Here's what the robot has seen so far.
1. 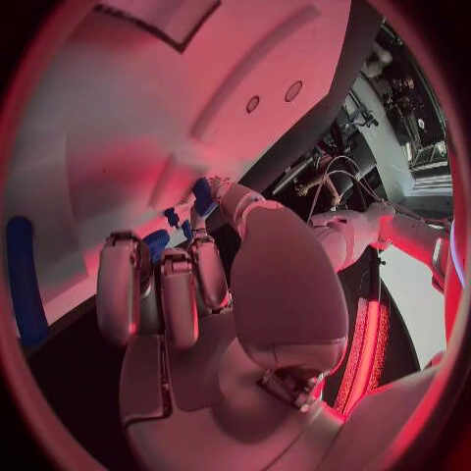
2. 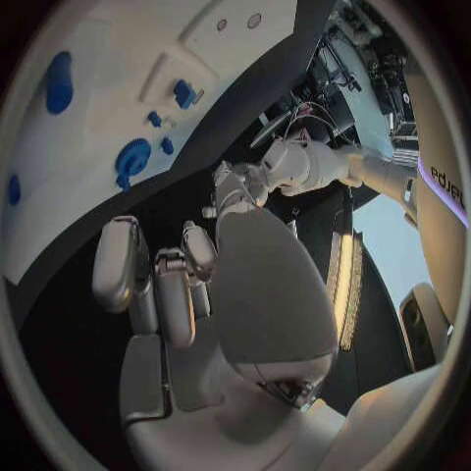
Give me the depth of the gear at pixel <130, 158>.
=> Somewhere near 14.8 centimetres.
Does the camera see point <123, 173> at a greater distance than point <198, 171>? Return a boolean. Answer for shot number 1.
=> false
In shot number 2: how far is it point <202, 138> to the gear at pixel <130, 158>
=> My estimate is 24.2 centimetres.
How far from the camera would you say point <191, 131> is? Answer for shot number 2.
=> That's 26.0 centimetres.
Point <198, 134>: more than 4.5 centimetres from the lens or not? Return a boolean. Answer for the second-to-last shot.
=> true
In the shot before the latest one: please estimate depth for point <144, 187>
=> Roughly 8.6 centimetres from the viewpoint.
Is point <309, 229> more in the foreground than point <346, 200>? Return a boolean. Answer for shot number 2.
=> false
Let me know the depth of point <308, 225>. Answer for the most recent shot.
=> It's about 264.0 centimetres away.
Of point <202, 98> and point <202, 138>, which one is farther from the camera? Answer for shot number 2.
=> Farther: point <202, 138>
